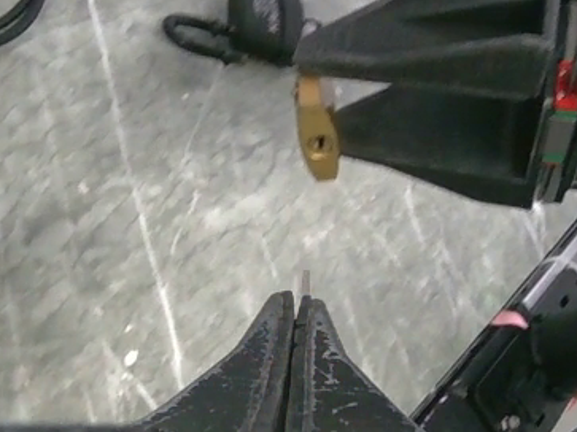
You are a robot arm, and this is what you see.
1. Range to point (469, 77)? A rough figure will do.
8 inches
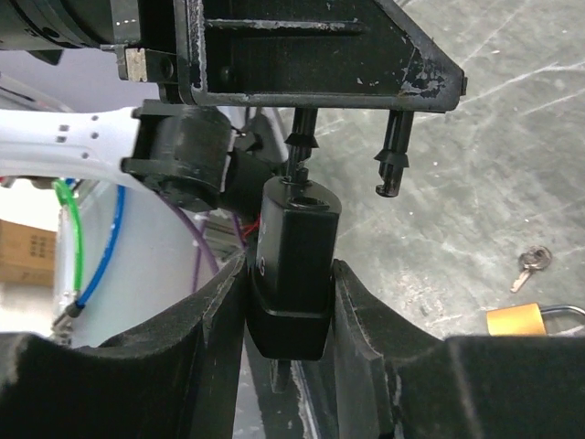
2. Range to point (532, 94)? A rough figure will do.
11 inches
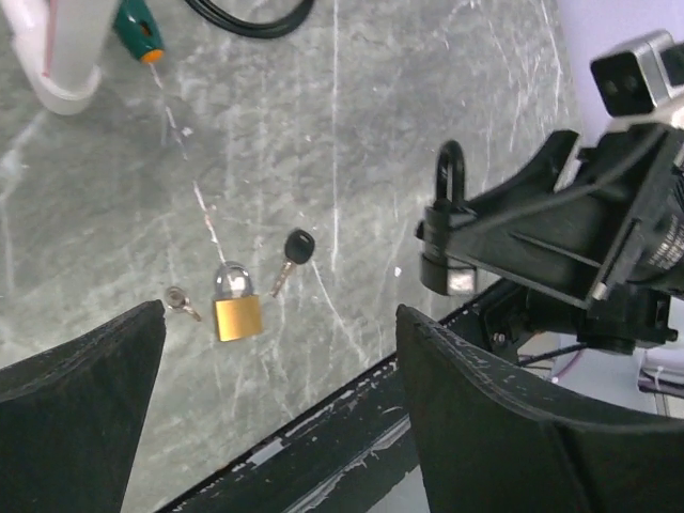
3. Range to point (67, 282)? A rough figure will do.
11 inches
